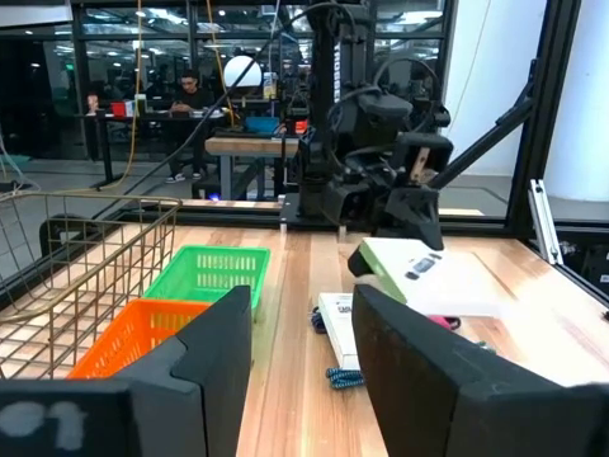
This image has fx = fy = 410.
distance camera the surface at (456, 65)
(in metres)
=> about 4.096 metres
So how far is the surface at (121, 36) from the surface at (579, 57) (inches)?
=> about 176.5 inches
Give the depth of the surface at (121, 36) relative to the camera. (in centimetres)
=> about 408.8 centimetres
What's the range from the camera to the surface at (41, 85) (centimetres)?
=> about 433.0 centimetres
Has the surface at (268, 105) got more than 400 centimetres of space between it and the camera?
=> no
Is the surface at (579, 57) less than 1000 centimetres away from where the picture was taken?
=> yes
